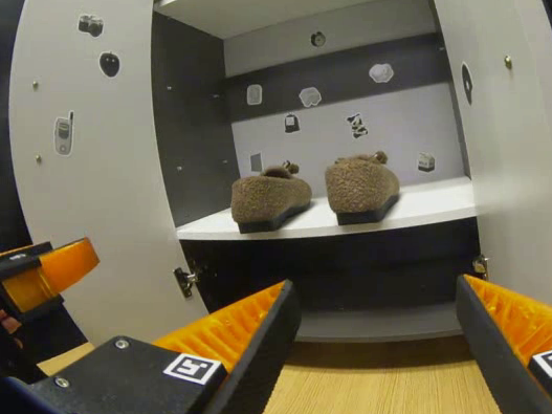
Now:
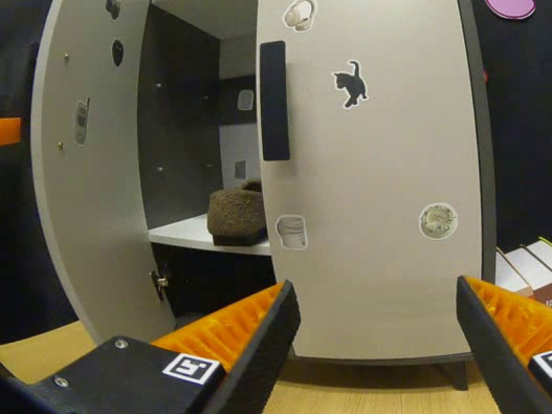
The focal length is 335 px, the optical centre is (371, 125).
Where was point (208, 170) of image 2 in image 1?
[225, 165]
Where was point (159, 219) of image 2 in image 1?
[187, 216]
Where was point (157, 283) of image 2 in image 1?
[184, 279]
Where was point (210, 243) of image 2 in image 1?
[236, 233]
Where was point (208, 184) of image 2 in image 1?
[228, 178]
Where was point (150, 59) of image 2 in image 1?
[159, 63]
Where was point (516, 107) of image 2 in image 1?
hidden
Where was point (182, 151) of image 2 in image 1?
[197, 152]
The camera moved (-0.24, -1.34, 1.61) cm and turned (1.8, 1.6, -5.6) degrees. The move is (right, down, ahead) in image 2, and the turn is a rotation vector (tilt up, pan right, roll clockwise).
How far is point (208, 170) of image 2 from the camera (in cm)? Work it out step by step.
Same point in image 1: (225, 165)
Lens distortion: too large to triangulate
Estimated depth ~ 68.4 cm
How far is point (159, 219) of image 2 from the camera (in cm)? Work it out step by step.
Same point in image 1: (187, 216)
Lens distortion: too large to triangulate
Estimated depth ~ 49.3 cm
